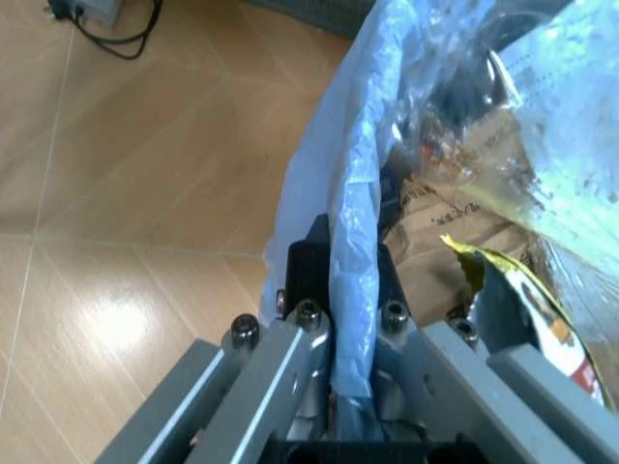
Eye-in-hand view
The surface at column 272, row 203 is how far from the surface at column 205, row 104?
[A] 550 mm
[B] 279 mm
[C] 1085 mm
[B]
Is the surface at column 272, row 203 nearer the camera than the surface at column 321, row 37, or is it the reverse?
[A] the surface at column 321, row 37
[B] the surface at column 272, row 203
[B]
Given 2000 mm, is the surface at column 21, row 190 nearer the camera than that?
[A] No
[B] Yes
[B]
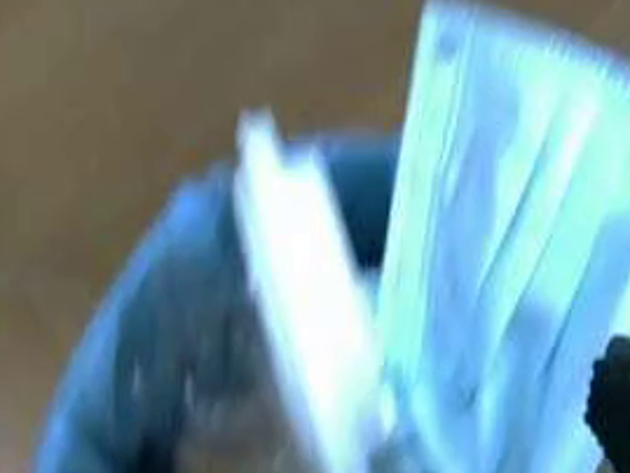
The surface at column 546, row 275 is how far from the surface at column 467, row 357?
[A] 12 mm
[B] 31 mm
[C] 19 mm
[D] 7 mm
[B]
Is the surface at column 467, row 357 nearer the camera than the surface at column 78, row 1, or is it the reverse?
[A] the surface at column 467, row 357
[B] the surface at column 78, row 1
[A]
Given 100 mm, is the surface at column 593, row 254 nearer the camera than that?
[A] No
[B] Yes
[A]
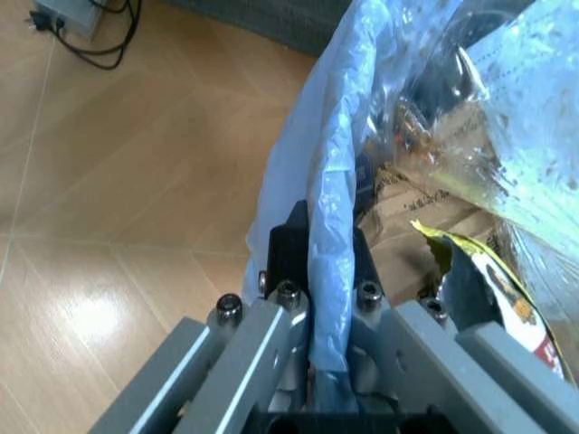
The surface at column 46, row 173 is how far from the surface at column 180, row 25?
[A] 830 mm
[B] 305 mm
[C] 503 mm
[C]
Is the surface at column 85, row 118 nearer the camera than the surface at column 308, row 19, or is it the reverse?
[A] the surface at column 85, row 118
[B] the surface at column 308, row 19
[A]
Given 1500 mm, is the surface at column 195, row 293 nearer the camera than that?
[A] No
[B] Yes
[B]
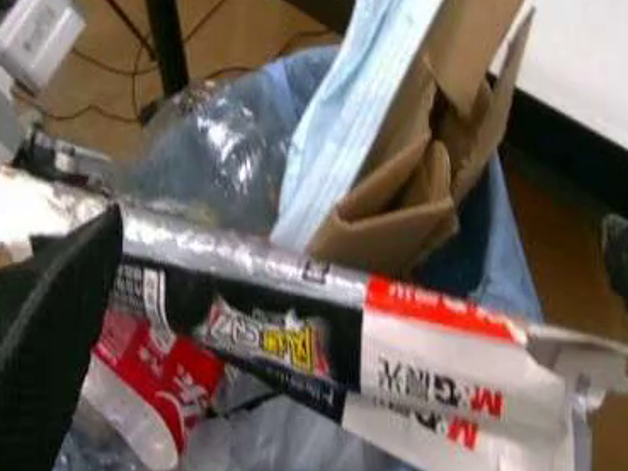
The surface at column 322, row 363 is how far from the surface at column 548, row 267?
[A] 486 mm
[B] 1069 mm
[B]
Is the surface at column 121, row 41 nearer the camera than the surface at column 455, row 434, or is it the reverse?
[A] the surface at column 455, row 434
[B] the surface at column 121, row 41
[A]
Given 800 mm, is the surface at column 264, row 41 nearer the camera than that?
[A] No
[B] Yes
[A]
